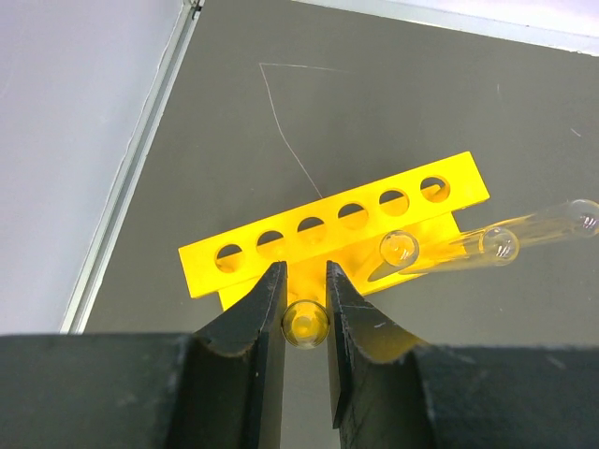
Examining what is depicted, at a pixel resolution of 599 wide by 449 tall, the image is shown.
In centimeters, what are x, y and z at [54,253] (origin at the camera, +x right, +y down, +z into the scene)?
(-25.0, 2.9, 36.3)

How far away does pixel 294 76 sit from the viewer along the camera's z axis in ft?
1.30

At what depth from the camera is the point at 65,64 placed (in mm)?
324

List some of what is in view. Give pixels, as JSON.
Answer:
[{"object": "clear test tube", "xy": [305, 324]}]

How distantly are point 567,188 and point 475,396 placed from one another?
40.5cm

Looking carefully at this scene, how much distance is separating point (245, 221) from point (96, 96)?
198mm

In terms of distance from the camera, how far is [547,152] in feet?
1.18

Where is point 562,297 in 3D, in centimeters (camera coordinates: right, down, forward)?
(23.6, 6.7, 33.0)

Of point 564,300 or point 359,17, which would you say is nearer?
point 564,300

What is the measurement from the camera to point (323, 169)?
0.37m

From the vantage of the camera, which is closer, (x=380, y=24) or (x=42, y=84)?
(x=42, y=84)

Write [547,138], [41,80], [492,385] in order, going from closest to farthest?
[492,385] → [41,80] → [547,138]

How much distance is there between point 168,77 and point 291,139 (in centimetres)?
17.3

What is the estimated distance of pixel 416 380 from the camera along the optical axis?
34 millimetres

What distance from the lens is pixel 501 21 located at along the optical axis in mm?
397

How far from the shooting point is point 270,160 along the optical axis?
1.241ft

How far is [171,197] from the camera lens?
14.85 inches

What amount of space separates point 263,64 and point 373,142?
6.01 inches
